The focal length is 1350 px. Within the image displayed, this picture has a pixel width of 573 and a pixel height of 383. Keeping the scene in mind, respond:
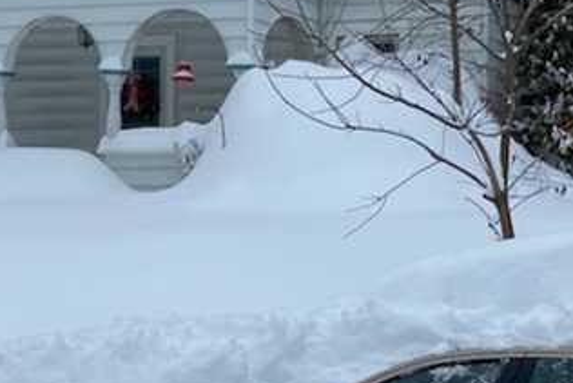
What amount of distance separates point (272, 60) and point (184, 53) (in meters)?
2.39

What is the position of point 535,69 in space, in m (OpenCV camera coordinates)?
(3.42, -1.66, 18.62)

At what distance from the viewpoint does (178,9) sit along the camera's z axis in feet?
61.3

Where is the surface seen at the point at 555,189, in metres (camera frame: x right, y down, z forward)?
(3.32, -0.02, 16.69)

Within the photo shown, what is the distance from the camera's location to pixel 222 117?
57.2 feet

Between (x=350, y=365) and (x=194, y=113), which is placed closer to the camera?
(x=350, y=365)

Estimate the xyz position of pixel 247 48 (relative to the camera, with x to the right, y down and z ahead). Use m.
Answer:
(-0.52, -1.92, 18.30)

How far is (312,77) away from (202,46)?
598cm

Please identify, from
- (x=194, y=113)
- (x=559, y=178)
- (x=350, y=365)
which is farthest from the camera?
(x=194, y=113)

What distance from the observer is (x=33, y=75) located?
23.2m

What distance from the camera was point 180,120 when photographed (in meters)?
22.2

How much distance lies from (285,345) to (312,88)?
924 centimetres

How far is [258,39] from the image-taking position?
18.5 m

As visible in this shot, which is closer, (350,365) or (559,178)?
(350,365)

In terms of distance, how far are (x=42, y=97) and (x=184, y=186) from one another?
722cm

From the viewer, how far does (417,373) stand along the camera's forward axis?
21.3ft

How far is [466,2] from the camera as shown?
19.6 metres

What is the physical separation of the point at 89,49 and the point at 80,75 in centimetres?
51

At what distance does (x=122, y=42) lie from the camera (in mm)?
18967

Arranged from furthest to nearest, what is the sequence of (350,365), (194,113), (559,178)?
(194,113), (559,178), (350,365)

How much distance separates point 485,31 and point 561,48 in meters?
1.60

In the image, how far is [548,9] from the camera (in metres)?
19.6
